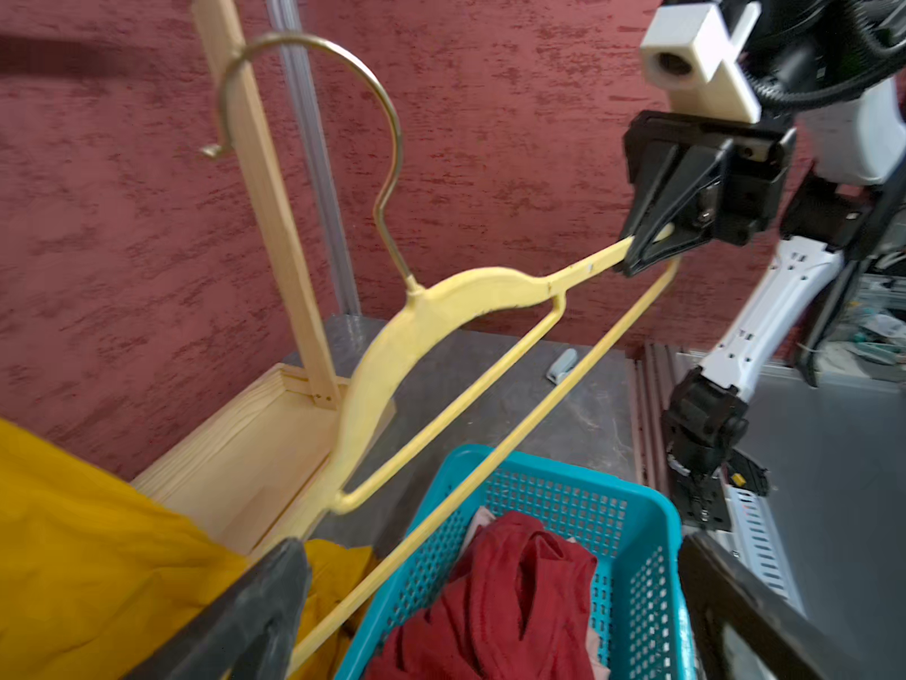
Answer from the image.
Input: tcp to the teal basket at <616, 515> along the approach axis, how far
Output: around 9.5in
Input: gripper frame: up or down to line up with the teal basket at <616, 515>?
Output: down
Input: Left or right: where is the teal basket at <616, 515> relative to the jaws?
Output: right
